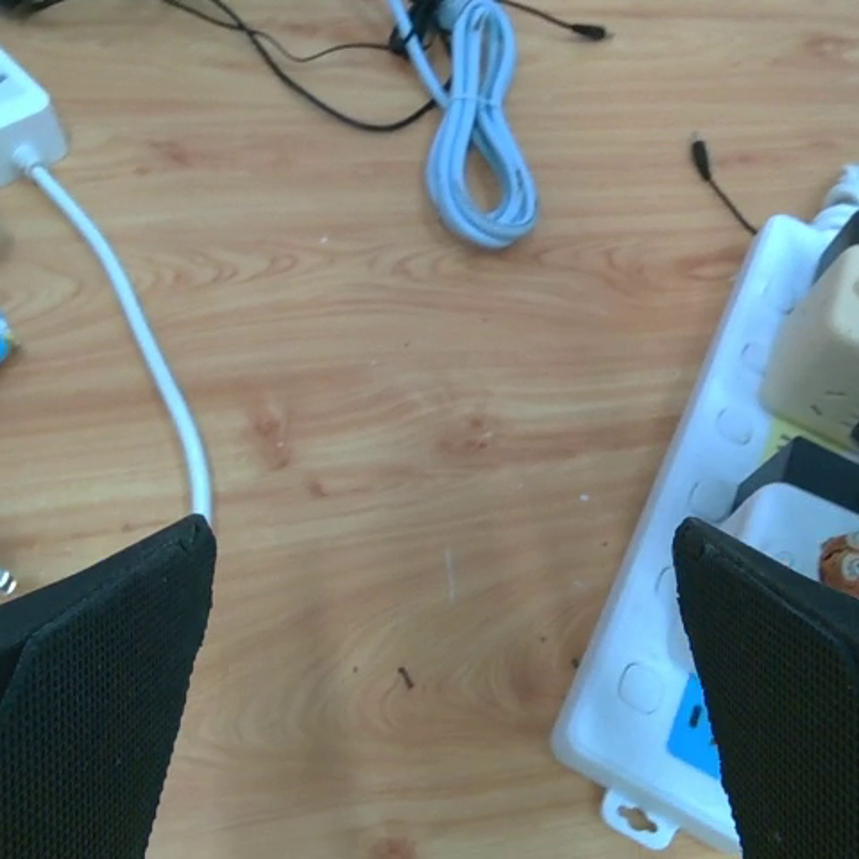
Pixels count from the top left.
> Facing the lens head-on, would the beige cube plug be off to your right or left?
Left
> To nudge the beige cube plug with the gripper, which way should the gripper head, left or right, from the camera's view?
Right
